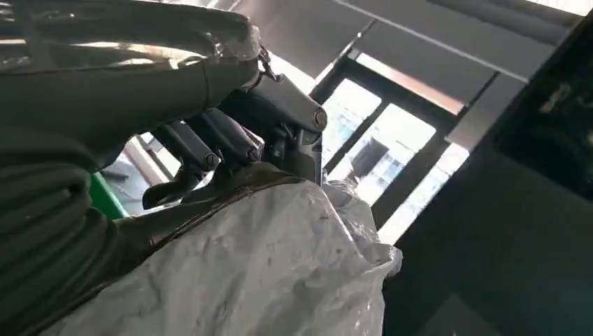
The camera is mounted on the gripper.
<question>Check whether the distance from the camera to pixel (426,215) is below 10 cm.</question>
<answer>No</answer>
